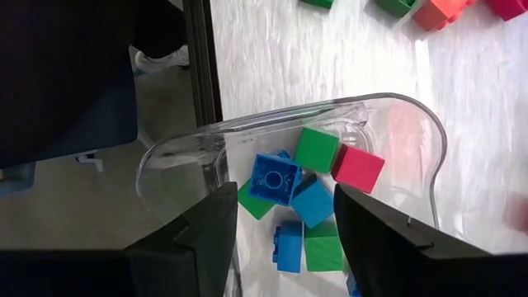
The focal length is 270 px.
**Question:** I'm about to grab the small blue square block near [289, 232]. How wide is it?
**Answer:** 0.9 in

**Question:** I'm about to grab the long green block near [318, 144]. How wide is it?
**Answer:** 1.1 in

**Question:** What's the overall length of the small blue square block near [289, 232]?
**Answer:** 1.7 in

